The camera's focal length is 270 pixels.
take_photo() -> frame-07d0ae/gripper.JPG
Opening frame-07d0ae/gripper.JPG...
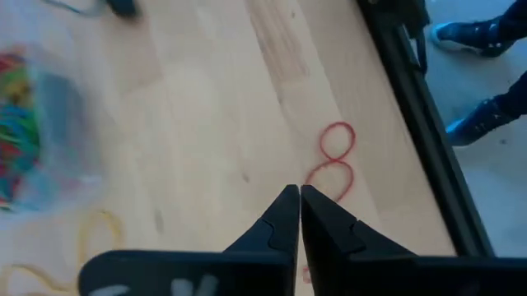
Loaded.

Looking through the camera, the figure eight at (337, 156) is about 22.8 centimetres away.
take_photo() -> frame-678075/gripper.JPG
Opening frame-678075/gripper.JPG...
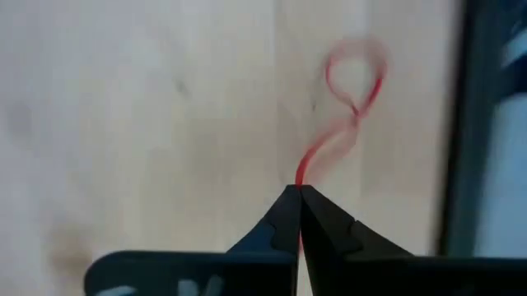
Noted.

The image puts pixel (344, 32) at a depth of 12.6 centimetres.
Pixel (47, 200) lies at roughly 14.3 centimetres from the camera.
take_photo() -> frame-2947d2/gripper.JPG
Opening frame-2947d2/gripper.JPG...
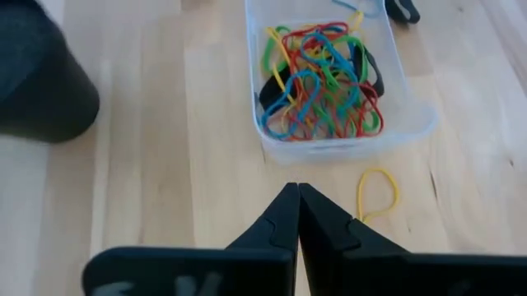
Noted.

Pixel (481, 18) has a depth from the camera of 32.8 centimetres.
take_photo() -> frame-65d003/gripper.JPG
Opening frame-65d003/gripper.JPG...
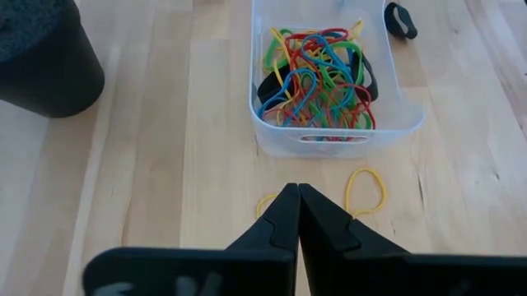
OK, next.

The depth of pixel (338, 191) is 26.4 centimetres.
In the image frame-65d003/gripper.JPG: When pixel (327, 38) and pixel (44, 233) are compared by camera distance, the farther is pixel (327, 38).
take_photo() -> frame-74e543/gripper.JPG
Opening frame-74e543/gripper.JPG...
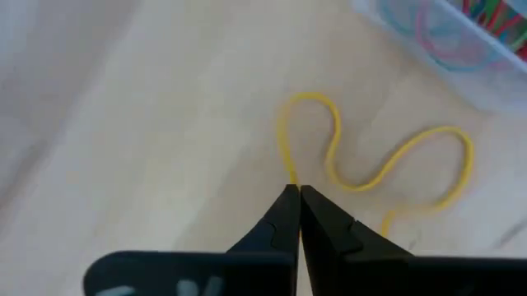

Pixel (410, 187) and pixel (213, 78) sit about 11.9 centimetres from each other.
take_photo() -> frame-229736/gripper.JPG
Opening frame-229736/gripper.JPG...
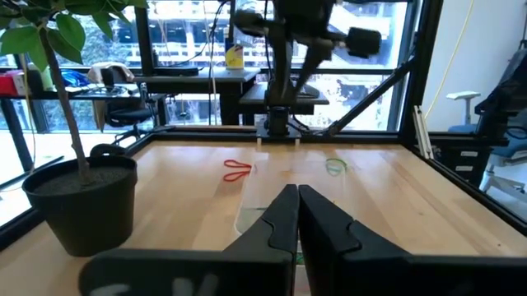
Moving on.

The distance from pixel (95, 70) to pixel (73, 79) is 20.3 centimetres.
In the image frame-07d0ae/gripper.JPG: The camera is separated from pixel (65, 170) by 24.9 centimetres.
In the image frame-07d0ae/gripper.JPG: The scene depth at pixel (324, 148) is 23.0 centimetres.
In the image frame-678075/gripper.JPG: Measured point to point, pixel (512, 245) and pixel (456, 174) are 5.8 centimetres apart.
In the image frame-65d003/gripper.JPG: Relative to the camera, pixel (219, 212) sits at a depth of 25.1 centimetres.
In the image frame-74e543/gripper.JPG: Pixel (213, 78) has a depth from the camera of 14.1 centimetres.
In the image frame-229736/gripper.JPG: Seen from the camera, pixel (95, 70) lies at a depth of 231.2 centimetres.
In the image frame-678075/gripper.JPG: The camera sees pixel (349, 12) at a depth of 12.4 centimetres.
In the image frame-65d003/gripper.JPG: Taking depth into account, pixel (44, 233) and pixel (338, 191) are 27.3 centimetres apart.
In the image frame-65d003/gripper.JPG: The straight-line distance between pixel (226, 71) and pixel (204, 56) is 3.3 centimetres.
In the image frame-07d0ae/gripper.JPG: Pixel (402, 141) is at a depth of 22.4 centimetres.
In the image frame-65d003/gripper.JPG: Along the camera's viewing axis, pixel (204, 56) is 31.6 centimetres out.
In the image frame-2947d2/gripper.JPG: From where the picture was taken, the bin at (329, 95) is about 26.6 centimetres away.
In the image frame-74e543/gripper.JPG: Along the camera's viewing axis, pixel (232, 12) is 13.7 centimetres out.
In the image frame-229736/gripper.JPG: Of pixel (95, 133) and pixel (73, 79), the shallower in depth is pixel (73, 79).
